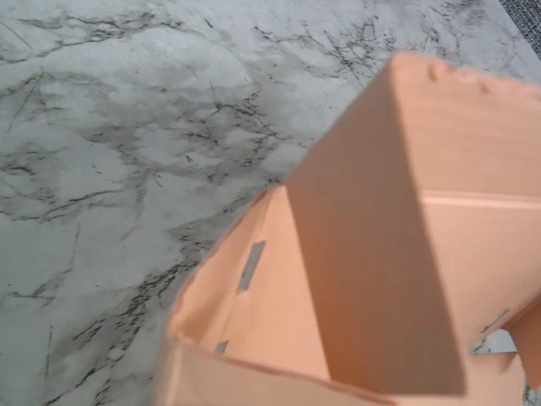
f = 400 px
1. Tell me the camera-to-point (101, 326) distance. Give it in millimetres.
175 mm
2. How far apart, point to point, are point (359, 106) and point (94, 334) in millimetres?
152 mm
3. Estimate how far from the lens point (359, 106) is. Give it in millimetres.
79 mm
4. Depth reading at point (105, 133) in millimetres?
226 mm
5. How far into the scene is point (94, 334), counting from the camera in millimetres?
172 mm
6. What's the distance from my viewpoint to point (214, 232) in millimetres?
226 mm
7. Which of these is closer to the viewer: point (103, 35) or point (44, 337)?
point (44, 337)
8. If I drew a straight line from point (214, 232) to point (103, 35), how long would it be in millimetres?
137 mm
